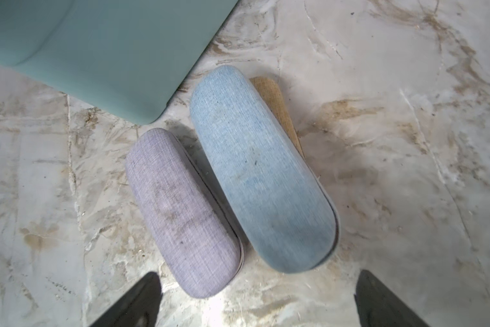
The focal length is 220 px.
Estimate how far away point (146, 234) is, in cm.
22.5
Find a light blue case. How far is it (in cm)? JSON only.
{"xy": [278, 200], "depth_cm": 13.9}
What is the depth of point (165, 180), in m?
0.194
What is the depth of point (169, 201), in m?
0.188
